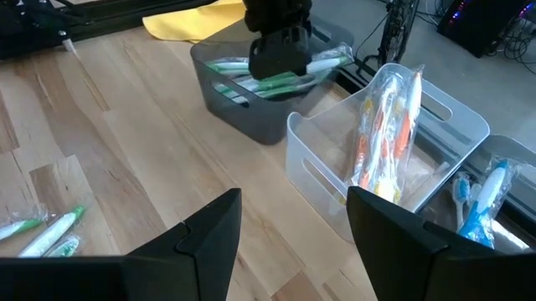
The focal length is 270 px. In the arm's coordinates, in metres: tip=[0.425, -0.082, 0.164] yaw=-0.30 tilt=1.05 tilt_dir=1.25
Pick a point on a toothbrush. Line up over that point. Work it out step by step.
Toothbrush: at (42, 243)
Going straight down, the gripper lands at: (276, 292)
Error right in the image ≈ -0.207 m
Error up in the image ≈ 0.030 m
Image right, in the arm's axes = (cos(yaw), sin(yaw)) = (cos(-0.30), sin(-0.30)) = (0.955, -0.296)
Image up, in the arm's axes = (-sin(yaw), cos(yaw)) = (0.296, 0.955)
Move = error right * image right + error up * image up = -0.207 * (0.955, -0.296) + 0.030 * (0.296, 0.955) = (-0.189, 0.090) m
Target = tip + move = (0.425, -0.082) + (-0.189, 0.090) = (0.236, 0.008) m
Distance to move = sqrt((-0.189)^2 + 0.090^2) = 0.209 m
Lined up before the move (within 0.02 m)? 0.209 >= 0.02, so no
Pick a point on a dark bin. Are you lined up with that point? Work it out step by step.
Dark bin: at (257, 116)
Going straight down, the gripper lands at: (276, 292)
Error right in the image ≈ -0.024 m
Error up in the image ≈ 0.168 m
Image right, in the arm's axes = (cos(yaw), sin(yaw)) = (cos(-0.30), sin(-0.30)) = (0.955, -0.296)
Image up, in the arm's axes = (-sin(yaw), cos(yaw)) = (0.296, 0.955)
Move = error right * image right + error up * image up = -0.024 * (0.955, -0.296) + 0.168 * (0.296, 0.955) = (0.027, 0.168) m
Target = tip + move = (0.425, -0.082) + (0.027, 0.168) = (0.452, 0.086) m
Distance to move = sqrt(0.027^2 + 0.168^2) = 0.170 m
Lined up (within 0.02 m)? 0.170 >= 0.02, so no
